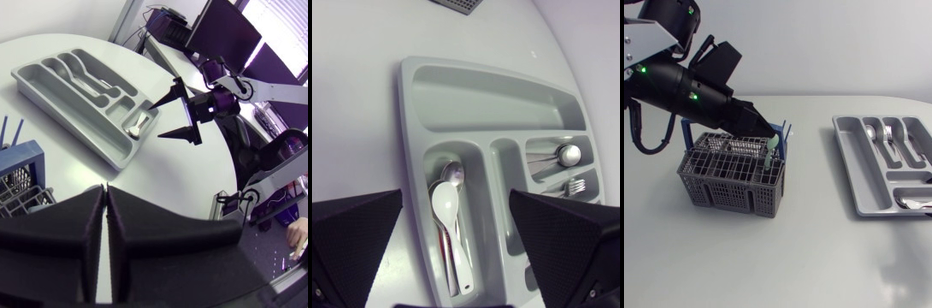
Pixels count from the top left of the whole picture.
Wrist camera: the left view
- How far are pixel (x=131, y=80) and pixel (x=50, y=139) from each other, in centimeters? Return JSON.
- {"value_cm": 41.6}
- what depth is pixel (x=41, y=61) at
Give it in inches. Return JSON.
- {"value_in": 16.1}
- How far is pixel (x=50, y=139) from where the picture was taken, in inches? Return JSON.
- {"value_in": 14.6}
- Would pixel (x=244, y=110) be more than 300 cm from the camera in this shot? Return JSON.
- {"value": false}
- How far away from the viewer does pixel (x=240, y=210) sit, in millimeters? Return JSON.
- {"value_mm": 437}
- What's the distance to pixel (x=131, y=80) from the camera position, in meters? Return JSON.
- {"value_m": 0.678}
